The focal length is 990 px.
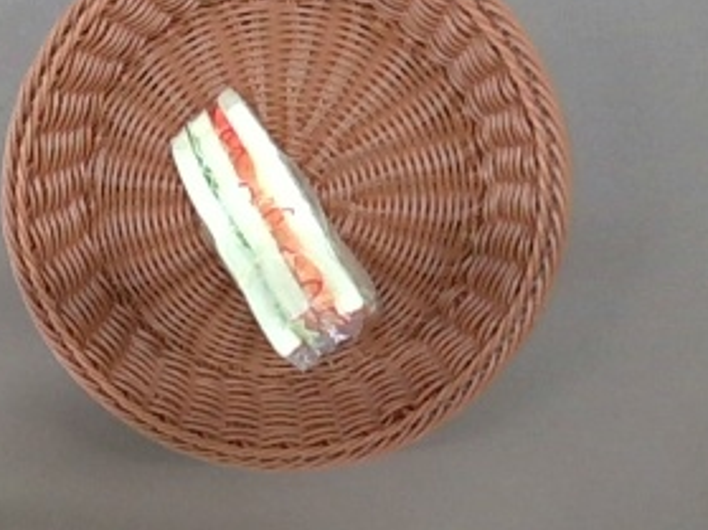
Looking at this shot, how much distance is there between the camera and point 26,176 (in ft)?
1.644

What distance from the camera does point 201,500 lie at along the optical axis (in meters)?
0.602

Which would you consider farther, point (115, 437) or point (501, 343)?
point (115, 437)

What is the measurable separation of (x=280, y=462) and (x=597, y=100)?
0.263 metres

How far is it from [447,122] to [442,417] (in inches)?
6.25

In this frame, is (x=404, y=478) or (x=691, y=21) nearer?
(x=691, y=21)

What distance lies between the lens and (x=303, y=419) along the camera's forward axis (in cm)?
55.7

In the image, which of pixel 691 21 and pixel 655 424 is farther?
pixel 655 424

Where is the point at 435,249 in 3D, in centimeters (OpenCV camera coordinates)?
(4.4, -0.8, 56.5)

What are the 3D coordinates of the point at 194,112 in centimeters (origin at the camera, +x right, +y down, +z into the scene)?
(-8.9, -8.4, 54.5)

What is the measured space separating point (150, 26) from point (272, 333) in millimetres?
187

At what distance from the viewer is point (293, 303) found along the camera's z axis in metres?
0.454

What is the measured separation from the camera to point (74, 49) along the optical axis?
0.494m

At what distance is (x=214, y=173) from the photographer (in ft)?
1.642

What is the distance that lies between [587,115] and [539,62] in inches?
3.14

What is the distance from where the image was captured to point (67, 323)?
525 millimetres

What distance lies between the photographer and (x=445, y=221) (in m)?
0.560

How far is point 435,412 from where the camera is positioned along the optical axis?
0.543 m

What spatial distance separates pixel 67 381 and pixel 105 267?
0.081m

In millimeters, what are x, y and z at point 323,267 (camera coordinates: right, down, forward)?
(-15, 2, 458)

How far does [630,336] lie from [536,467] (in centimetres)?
9.6
